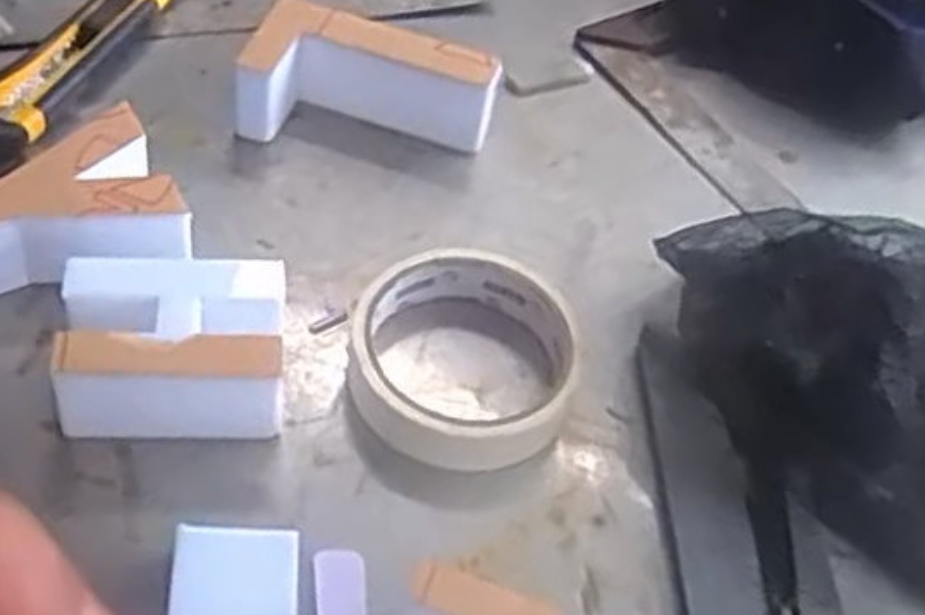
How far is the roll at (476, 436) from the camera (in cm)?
46.4
